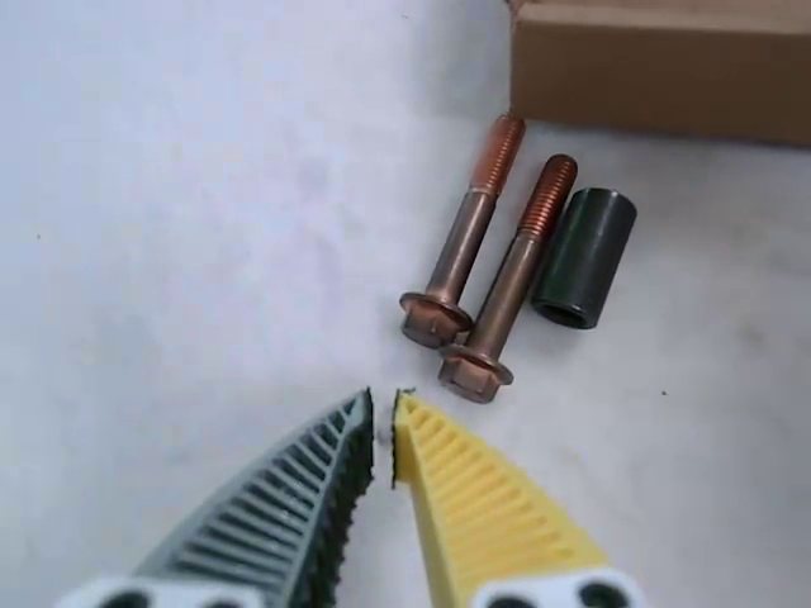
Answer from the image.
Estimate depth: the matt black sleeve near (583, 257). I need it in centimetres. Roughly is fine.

Roughly 15 cm from the viewpoint.

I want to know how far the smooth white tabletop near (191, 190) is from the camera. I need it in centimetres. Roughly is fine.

It's roughly 19 cm from the lens.

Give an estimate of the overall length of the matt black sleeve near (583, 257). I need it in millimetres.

around 38 mm

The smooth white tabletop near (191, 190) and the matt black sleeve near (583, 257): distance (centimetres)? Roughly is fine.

approx 13 cm

